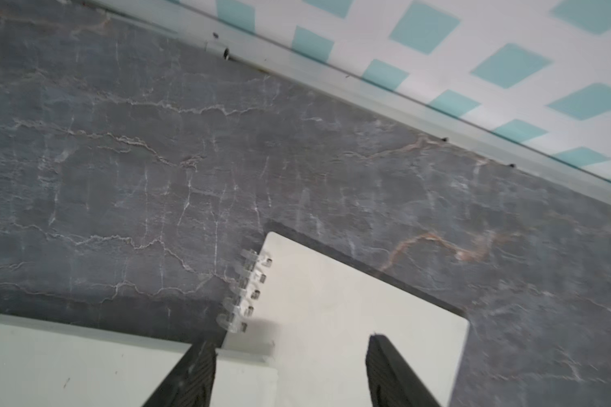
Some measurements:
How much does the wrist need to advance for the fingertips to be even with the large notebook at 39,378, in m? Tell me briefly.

Estimated 0.024 m.

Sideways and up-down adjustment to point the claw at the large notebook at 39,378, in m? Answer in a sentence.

The offset is 0.127 m to the left and 0.051 m down.

